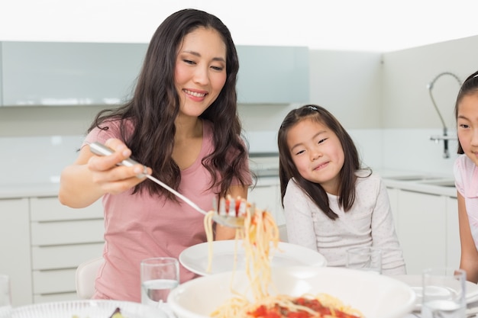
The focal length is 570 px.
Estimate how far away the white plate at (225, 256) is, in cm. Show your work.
Opposite edges: (179, 261), (316, 251)
True span ≈ 32.1 cm
Span in the image = √((316 - 179)² + (261 - 251)²) = 137 px
Distance = focal length · true span / span in the image = 570 · 32.1 / 137 = 133.6 cm
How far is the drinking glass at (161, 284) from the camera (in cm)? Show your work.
Opposite edges: (156, 257), (156, 306)
True span ≈ 9.2 cm
Span in the image = 306 - 257 = 49 px
Distance = focal length · true span / span in the image = 570 · 9.2 / 49 = 107.0 cm
